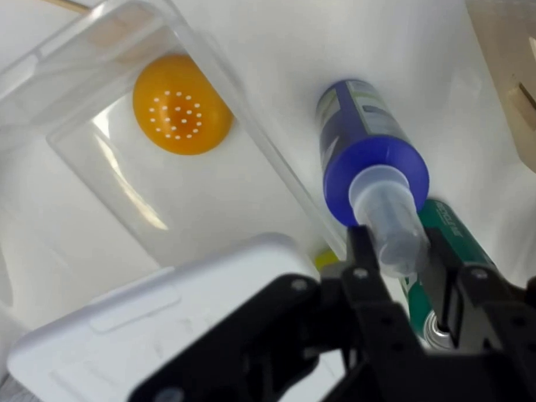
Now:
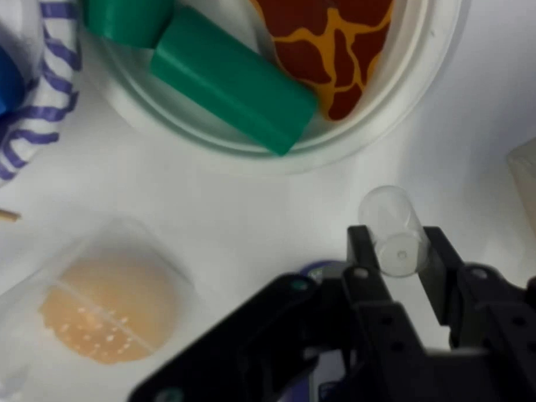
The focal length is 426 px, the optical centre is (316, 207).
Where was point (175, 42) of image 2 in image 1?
out of view
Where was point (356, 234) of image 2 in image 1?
on the gripper
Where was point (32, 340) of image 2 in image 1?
[112, 140]
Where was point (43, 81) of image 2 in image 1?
out of view
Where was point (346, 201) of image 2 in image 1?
[363, 26]
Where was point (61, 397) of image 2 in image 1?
[125, 202]
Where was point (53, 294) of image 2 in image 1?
[144, 79]
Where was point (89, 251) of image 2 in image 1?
[172, 51]
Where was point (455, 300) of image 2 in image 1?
on the gripper
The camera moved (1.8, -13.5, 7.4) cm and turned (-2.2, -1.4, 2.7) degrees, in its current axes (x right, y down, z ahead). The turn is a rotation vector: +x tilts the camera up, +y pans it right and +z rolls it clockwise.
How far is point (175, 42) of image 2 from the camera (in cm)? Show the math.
Match in image 1: out of view, so can't triangulate
Depth ≈ 14.2 cm
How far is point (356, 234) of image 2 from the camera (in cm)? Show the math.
Match in image 1: it moves with the camera, so can't triangulate
Depth ≈ 15.9 cm
